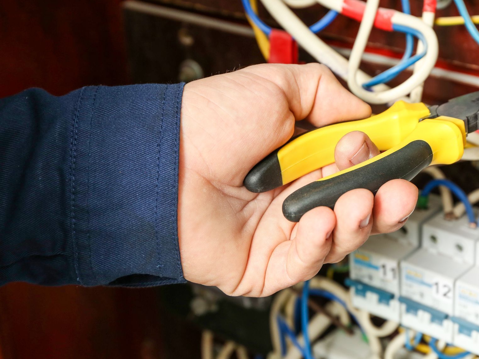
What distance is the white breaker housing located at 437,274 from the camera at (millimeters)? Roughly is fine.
636 mm
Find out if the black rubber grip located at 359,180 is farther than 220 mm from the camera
yes
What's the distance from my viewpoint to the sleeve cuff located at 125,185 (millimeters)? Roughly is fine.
537 mm
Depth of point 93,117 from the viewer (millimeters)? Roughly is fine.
544 mm
